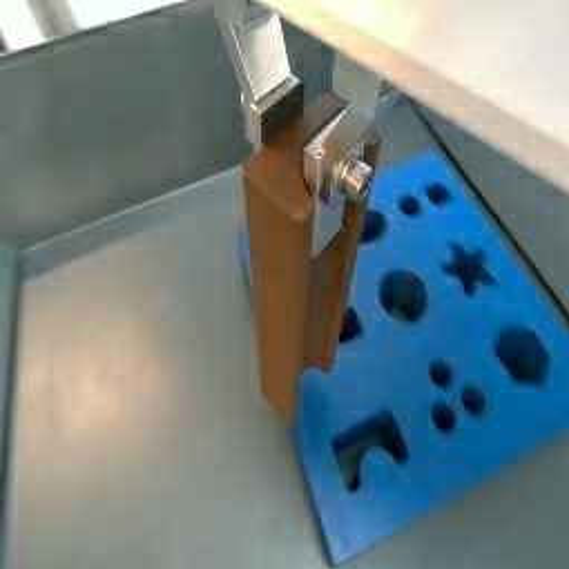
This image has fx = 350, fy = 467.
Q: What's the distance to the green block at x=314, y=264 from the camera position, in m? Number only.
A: no green block in this image
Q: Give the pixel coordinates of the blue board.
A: x=391, y=369
